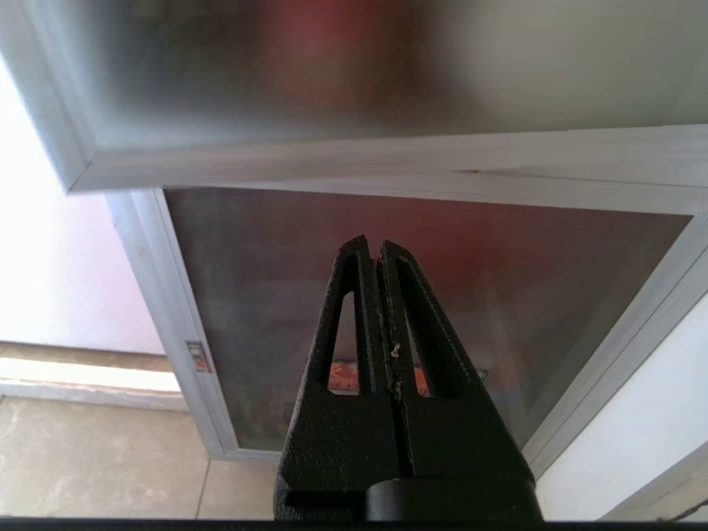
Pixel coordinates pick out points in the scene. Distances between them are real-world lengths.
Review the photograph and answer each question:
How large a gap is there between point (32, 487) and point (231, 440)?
564mm

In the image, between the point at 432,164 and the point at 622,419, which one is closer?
the point at 432,164

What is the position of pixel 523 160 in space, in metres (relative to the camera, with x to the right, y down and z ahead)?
(0.154, -0.096, 0.443)

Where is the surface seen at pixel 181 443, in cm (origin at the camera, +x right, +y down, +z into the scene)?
(-44.4, 45.7, 120.2)

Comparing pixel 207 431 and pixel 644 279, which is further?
pixel 207 431

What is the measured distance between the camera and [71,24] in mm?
378

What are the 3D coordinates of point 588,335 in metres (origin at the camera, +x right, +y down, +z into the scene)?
(0.304, 0.091, 0.631)

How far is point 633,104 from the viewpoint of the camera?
407mm

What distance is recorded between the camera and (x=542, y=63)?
0.390 meters

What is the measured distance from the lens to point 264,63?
40.1 centimetres

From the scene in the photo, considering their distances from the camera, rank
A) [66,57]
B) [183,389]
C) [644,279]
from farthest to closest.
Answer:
1. [183,389]
2. [644,279]
3. [66,57]

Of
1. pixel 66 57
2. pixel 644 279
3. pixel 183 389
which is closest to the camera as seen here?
pixel 66 57

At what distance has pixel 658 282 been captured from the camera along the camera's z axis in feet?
1.798

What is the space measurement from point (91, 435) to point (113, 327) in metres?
0.345

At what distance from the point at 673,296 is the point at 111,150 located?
2.090 feet

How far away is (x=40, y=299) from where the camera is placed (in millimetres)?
1010

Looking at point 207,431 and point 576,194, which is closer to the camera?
point 576,194

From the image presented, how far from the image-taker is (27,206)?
32.36 inches

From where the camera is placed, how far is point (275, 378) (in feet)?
2.540

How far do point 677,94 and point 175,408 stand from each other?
1243mm

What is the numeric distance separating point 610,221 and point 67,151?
1.771ft

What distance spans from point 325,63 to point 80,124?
24.2 cm

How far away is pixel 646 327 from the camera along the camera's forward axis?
1.996 ft
